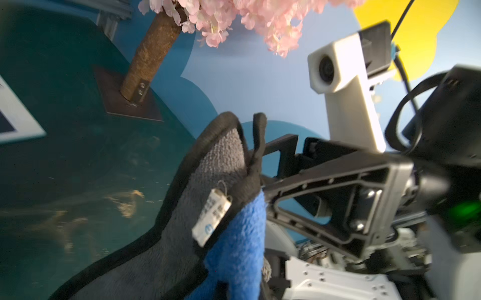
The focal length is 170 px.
Query: What is the longest dimension of the white label (millimetres)? Roughly is fine. Number only.
Result: 25
